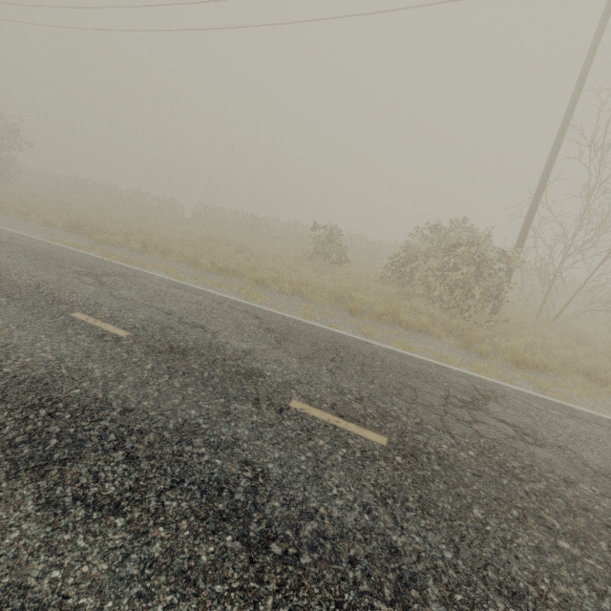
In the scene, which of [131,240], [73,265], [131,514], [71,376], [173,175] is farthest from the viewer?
[173,175]

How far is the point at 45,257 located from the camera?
9.51 metres

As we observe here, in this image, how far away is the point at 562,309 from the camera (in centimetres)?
1166

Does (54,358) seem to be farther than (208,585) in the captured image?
Yes

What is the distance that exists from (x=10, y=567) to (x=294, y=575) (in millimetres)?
2249

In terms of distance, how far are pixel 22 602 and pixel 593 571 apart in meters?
5.06

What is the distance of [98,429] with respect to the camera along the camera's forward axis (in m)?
3.72

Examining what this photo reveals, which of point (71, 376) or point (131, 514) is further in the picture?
point (71, 376)

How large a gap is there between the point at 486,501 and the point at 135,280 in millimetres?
9465

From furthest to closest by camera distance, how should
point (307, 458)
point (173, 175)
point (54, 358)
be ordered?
point (173, 175), point (54, 358), point (307, 458)

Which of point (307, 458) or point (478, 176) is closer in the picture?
point (307, 458)

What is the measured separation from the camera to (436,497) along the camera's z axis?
358 cm

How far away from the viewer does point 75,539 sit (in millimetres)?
2633

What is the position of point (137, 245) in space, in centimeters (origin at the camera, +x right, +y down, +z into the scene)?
(-692, -246, 1262)

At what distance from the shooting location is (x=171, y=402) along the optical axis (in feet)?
14.2

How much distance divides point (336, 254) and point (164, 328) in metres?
11.3

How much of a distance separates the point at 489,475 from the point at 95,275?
10.1 metres

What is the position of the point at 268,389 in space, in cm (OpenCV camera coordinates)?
(-60, 138, 497)

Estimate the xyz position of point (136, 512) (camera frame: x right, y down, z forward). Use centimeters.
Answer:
(-161, 197, 291)

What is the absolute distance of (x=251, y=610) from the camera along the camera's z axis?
2379 mm

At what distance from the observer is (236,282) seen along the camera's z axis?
446 inches

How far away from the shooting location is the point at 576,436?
529 cm
